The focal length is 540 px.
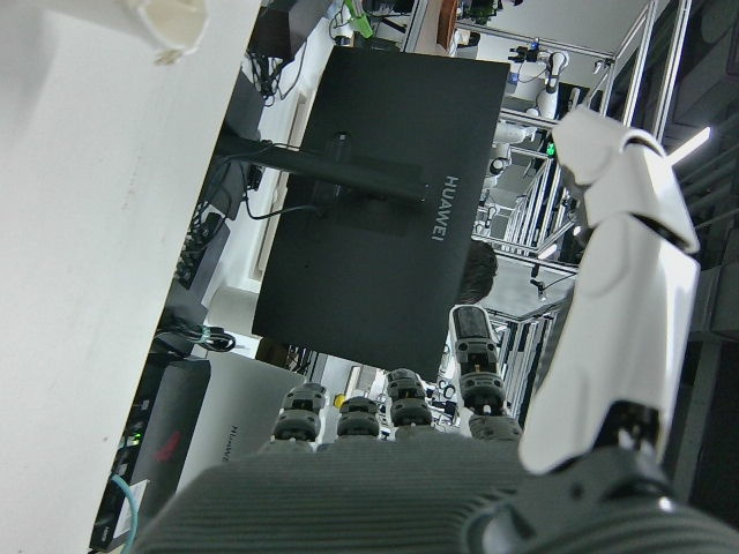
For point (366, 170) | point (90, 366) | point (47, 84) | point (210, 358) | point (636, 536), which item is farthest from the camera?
point (210, 358)

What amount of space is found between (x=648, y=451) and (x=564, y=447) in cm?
1.4

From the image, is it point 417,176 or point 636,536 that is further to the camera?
point 417,176

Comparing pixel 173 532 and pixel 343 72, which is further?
pixel 343 72

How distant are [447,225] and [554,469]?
719 millimetres

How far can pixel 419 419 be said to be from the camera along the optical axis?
8.13 inches

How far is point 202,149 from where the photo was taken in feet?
1.990

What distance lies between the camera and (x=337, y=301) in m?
0.827

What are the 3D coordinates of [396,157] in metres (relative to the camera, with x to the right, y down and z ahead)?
(0.039, -0.192, 0.830)

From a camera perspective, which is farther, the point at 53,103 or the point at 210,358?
the point at 210,358

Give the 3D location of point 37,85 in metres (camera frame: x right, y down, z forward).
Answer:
(-0.234, -0.138, 0.375)

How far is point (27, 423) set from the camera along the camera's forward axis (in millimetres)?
455

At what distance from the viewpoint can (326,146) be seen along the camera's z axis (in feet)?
2.578

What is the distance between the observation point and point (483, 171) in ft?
2.641

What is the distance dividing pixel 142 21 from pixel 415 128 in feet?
1.828

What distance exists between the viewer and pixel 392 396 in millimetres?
232

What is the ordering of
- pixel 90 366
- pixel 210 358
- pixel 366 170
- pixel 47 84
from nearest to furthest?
pixel 47 84, pixel 90 366, pixel 366 170, pixel 210 358

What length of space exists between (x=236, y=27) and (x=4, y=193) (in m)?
0.351

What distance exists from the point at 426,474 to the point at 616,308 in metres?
0.047

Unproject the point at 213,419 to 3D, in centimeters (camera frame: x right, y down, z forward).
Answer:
(-26.6, 23.3, 90.4)

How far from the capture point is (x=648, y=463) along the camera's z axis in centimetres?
8.6

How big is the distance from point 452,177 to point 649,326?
73.7 centimetres

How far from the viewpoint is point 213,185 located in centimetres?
78.7
